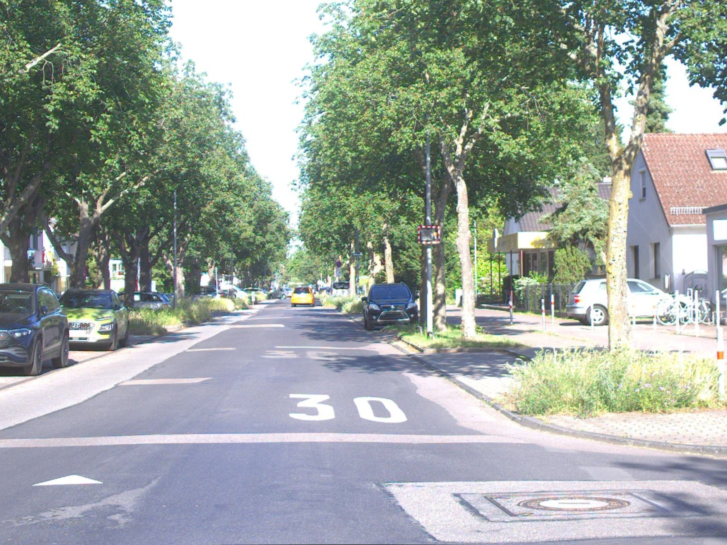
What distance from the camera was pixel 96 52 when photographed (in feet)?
110

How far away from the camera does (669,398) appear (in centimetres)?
1671

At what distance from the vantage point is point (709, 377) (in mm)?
17387

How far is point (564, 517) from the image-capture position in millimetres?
9683

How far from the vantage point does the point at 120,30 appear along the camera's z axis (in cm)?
3433

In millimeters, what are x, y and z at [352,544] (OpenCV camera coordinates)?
(-63, 1530, 8821)

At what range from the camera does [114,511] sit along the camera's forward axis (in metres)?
10.1

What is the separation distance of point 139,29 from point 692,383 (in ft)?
75.2

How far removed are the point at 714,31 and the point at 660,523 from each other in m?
8.72

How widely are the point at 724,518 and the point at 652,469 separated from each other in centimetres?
340

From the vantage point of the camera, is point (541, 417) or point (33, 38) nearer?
point (541, 417)

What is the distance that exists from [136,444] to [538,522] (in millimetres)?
6064

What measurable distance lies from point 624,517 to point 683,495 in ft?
3.96

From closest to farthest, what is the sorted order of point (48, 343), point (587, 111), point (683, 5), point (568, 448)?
point (568, 448) → point (683, 5) → point (48, 343) → point (587, 111)

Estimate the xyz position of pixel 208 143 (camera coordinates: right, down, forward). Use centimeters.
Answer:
(-535, -443, 5361)

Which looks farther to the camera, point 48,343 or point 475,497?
point 48,343

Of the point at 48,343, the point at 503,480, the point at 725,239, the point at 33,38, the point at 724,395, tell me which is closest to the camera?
the point at 503,480

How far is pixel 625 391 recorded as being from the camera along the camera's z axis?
16975 millimetres

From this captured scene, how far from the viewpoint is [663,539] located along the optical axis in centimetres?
894

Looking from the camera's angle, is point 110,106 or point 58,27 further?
point 110,106

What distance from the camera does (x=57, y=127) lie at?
1470 inches

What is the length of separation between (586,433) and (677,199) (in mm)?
37513

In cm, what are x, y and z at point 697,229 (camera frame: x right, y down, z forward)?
(1096, -139, 5124)
